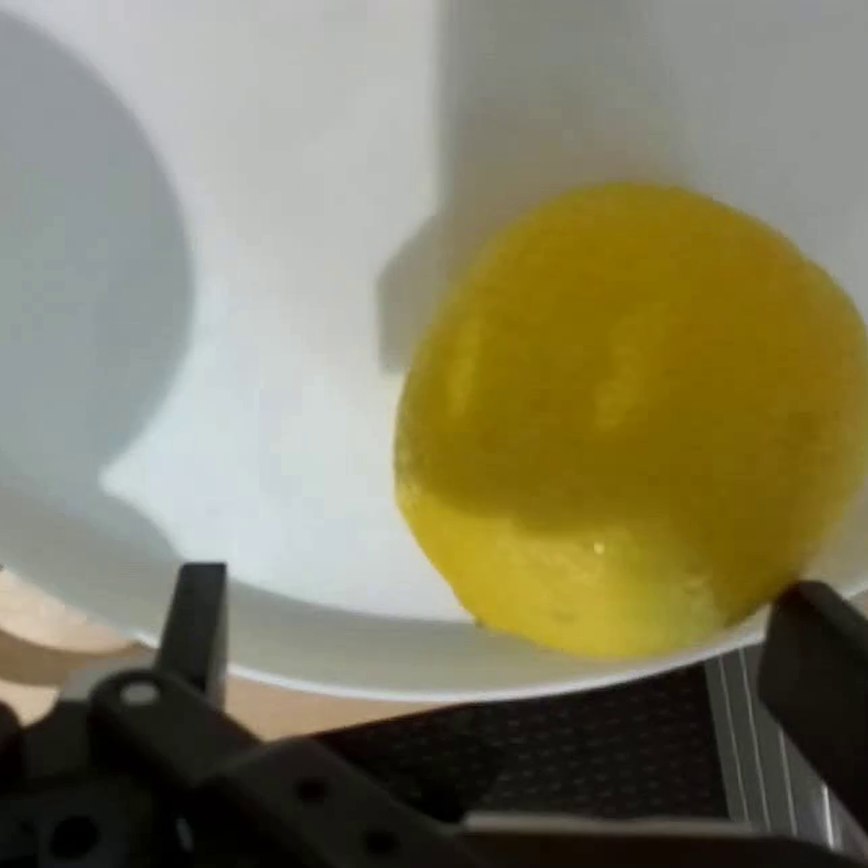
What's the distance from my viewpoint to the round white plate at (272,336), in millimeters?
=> The camera is 188 mm from the round white plate at (272,336).
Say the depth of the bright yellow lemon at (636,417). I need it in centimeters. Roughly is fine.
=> Its depth is about 14 cm.
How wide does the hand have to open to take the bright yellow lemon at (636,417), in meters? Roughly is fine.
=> Somewhere near 0.07 m.
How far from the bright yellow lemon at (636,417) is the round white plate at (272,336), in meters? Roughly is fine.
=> ~0.07 m
